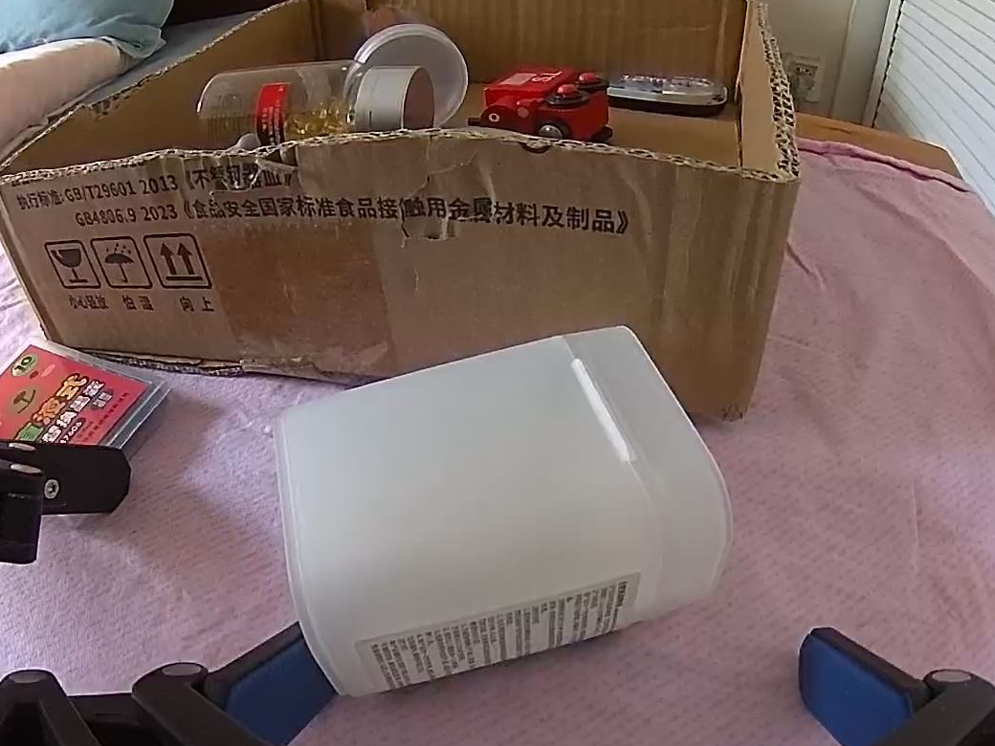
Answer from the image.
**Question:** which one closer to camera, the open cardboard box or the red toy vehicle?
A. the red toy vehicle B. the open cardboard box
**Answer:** B.

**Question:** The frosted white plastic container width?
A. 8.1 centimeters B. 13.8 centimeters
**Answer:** A.

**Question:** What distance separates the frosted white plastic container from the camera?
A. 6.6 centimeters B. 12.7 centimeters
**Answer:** B.

